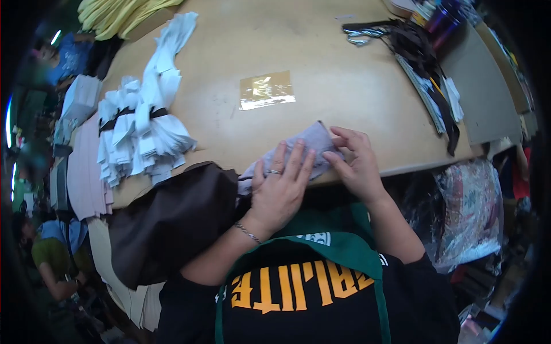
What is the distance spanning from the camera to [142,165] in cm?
27.8

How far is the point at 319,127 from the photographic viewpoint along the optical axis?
0.901 ft

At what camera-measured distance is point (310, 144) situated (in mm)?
280

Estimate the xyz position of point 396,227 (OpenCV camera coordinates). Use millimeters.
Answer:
(192, 81, 219)

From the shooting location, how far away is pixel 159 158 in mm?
320

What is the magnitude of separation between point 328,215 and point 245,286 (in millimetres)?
238

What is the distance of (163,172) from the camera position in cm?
32.7

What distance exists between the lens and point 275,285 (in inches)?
7.53

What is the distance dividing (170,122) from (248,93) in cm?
17.1

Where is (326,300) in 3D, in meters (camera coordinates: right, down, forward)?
(0.063, 0.152, 0.168)

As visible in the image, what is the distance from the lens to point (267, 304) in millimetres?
166

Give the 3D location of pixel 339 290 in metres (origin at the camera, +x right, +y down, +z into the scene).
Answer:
(0.079, 0.140, 0.172)

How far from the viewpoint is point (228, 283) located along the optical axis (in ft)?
0.670

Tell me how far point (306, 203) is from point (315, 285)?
0.203m

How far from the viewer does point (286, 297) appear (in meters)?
0.175
